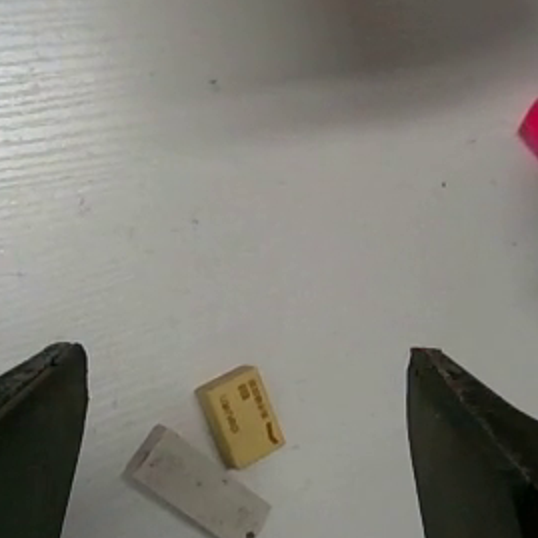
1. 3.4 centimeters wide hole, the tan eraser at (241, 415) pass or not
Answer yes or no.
yes
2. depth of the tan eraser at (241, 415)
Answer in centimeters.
The tan eraser at (241, 415) lies at roughly 28.6 centimeters from the camera.
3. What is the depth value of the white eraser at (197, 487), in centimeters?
In camera coordinates, the white eraser at (197, 487) has a depth of 27.8 centimeters.
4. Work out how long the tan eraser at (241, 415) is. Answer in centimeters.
The estimated length of the tan eraser at (241, 415) is 3.4 centimeters.
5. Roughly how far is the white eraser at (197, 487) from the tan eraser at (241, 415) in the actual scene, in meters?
Measured point to point, the white eraser at (197, 487) and the tan eraser at (241, 415) are 0.030 meters apart.
